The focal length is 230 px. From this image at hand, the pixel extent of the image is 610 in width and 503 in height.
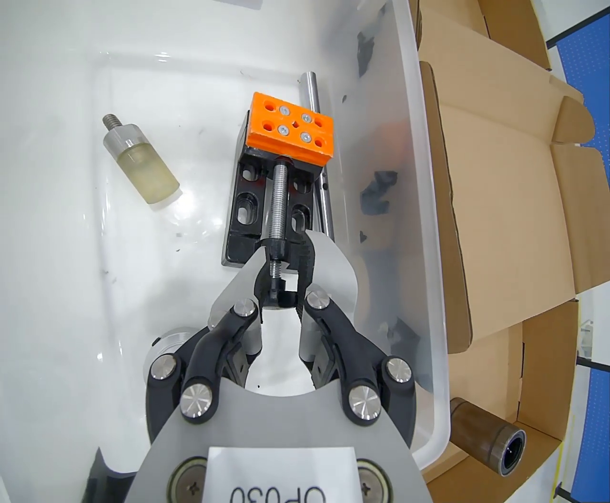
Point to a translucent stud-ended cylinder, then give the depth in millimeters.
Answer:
[143, 165], 144 millimeters

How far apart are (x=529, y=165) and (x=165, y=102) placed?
378 millimetres

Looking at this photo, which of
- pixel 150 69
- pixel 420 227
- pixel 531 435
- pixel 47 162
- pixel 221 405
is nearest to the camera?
pixel 221 405

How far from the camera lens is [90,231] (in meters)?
0.153

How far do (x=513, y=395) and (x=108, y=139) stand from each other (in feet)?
1.786

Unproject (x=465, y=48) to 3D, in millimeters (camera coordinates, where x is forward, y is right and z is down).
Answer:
(186, 158, -182)

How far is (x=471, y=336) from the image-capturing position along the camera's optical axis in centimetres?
11.3

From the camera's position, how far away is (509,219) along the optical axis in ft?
0.711

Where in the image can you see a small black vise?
[274,190]

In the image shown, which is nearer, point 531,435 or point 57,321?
point 57,321

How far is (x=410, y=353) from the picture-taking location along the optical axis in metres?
0.141

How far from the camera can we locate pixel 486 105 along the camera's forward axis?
215 mm

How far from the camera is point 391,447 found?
5.2cm

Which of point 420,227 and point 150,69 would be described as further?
point 150,69

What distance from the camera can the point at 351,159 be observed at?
176mm

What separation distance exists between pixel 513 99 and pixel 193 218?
34.9 centimetres

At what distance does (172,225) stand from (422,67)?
188 millimetres

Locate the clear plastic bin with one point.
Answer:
(428, 228)

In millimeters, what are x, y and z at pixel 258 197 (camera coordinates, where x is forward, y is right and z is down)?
(144, -21, -32)

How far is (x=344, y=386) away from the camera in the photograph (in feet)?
0.208
